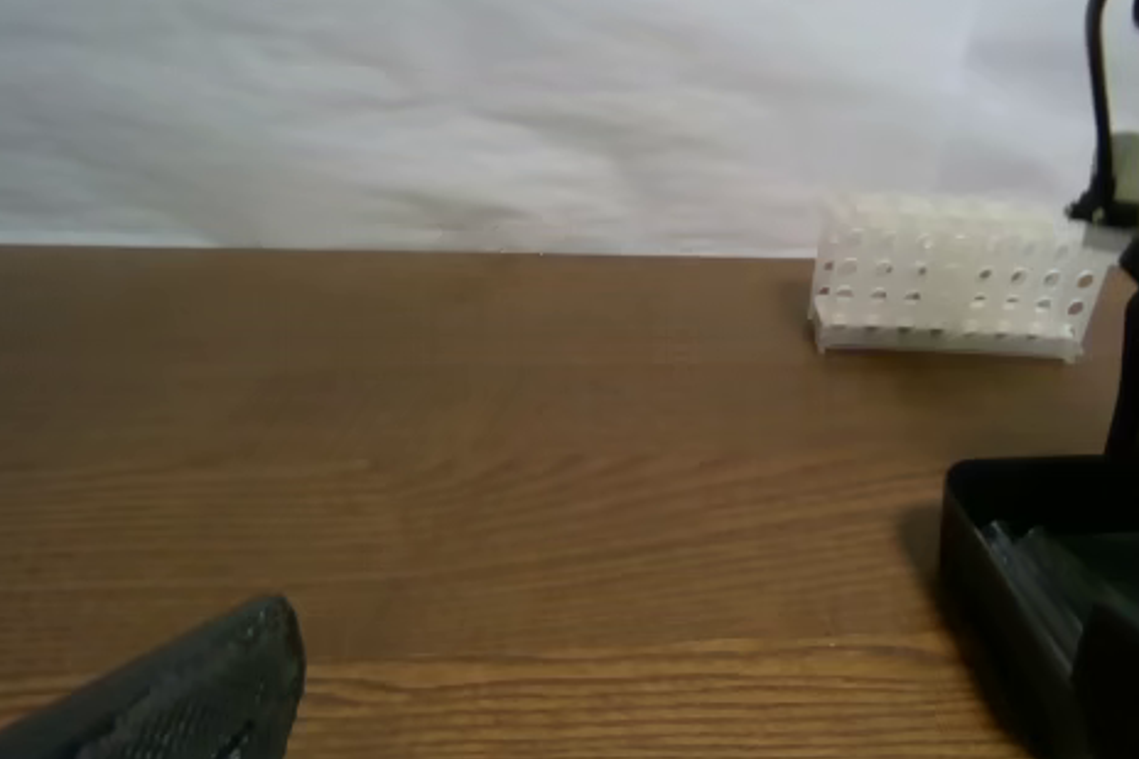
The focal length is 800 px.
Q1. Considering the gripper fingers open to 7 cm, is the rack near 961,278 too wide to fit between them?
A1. yes

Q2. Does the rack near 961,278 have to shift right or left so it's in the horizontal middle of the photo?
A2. left

